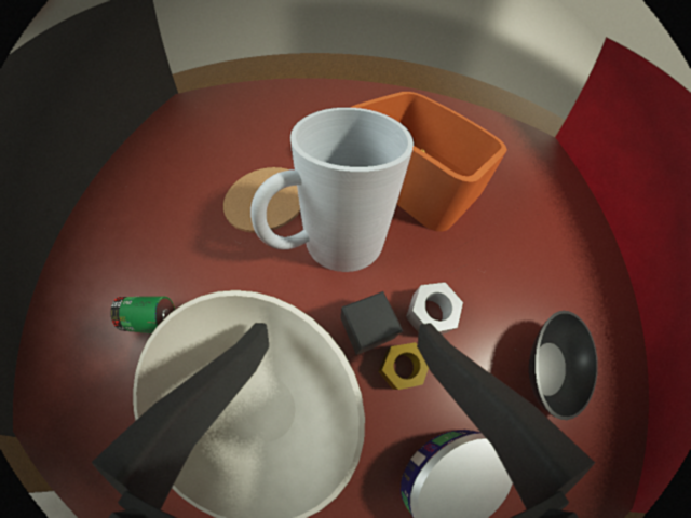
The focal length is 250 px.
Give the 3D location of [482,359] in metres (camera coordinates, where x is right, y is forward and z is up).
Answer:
(0.118, 0.177, -0.087)

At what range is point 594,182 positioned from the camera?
1.072ft

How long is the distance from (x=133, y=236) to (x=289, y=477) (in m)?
0.302

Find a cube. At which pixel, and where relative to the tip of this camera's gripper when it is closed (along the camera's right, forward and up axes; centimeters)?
(369, 323), offset (1.8, 1.5, 0.6)

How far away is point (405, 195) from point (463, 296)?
0.114m

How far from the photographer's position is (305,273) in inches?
8.29

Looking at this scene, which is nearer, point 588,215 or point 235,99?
point 588,215

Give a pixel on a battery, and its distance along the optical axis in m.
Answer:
(140, 313), 0.149 m

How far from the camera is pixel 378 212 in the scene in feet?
0.493

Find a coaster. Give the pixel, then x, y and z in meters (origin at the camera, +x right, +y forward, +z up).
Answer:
(244, 194), at (-0.112, 0.249, 0.071)

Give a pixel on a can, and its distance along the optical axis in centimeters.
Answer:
(455, 477), 10.3 centimeters

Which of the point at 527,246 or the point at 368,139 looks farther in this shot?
the point at 527,246

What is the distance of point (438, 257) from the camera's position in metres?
0.225

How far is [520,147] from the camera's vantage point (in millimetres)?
360

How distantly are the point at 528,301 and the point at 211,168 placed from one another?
1.353ft

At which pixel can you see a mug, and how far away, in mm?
[340,193], 131 mm

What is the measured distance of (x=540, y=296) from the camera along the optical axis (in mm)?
208

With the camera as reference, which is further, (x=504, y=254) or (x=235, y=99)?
(x=235, y=99)

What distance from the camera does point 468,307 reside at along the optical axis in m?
0.201

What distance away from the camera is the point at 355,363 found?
17.5 cm

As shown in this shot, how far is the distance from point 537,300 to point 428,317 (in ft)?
0.483

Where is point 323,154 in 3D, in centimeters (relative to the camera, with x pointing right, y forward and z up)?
(-1.7, 17.9, 8.1)

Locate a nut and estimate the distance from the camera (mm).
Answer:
[416,362], 169 mm
